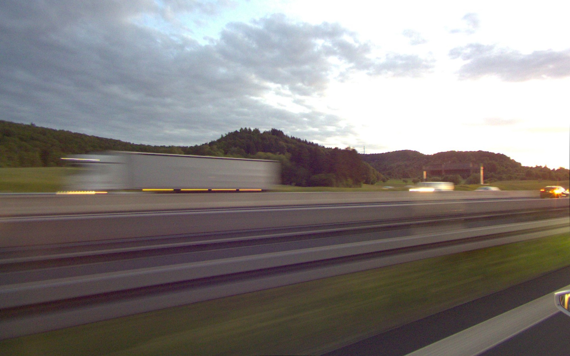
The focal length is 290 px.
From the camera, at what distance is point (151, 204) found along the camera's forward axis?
16429 millimetres

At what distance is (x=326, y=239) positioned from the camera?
21.1 ft

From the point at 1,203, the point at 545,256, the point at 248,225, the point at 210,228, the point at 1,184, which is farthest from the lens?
the point at 1,184

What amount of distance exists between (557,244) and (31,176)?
252 ft

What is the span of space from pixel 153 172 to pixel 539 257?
968 inches

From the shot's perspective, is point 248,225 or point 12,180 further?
point 12,180

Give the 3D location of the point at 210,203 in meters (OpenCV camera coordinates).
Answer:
(-4.77, 1.38, 18.10)

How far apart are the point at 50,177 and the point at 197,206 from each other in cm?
5860

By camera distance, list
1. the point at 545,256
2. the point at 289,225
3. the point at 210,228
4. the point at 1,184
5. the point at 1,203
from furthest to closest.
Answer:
1. the point at 1,184
2. the point at 1,203
3. the point at 545,256
4. the point at 289,225
5. the point at 210,228

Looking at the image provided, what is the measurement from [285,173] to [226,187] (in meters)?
6.53

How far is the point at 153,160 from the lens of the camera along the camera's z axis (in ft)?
79.5

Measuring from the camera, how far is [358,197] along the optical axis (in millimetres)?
24449

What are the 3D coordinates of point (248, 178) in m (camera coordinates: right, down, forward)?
(-3.80, -0.18, 28.49)

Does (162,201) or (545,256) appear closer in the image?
(545,256)

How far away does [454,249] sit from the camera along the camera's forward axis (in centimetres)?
433

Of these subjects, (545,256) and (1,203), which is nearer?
(545,256)

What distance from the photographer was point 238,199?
62.7 ft

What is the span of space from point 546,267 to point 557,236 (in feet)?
10.4

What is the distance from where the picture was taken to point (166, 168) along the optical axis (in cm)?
2476

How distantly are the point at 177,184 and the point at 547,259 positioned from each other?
24.3 m

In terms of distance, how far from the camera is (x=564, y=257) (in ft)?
19.5

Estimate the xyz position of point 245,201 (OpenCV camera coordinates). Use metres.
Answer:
(-2.78, 1.34, 19.25)

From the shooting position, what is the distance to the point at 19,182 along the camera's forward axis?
4782 centimetres
